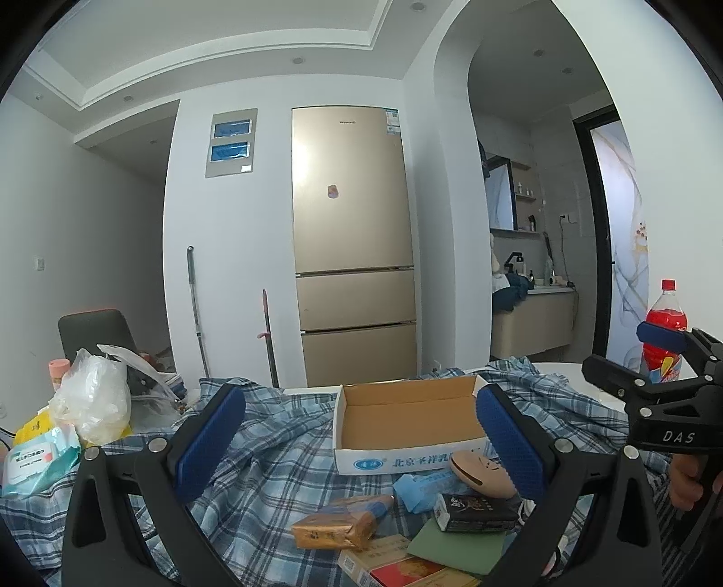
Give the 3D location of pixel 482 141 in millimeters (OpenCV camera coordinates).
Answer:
(942, -1277, 1745)

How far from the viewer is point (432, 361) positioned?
5.609 feet

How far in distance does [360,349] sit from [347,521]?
1.079 m

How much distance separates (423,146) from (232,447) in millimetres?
1768

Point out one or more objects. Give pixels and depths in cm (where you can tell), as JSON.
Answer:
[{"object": "tan foil-wrapped packet", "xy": [335, 526], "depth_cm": 14.5}, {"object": "gold-coloured tall refrigerator", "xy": [353, 244], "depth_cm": 117.4}, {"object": "blue-and-white plaid cloth", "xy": [289, 456], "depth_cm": 30.6}, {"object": "crumpled clear plastic bag", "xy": [93, 398]}]

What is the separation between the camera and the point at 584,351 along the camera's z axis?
1602mm

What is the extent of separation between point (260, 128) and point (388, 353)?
1.611 metres

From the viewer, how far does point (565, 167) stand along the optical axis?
1.573 metres

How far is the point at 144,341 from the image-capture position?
258.7cm

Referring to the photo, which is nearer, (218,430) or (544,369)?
(218,430)

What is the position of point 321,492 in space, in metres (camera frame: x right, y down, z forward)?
(-0.043, 0.202, 0.248)

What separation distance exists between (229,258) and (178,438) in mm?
1696

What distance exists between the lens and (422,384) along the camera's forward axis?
44.0 centimetres

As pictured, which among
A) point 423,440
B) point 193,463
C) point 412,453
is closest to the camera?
point 193,463

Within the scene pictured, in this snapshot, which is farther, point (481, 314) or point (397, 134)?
point (481, 314)

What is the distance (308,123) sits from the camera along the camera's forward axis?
1072 millimetres

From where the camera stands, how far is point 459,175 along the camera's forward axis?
1309 mm

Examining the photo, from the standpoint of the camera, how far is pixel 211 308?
1556mm
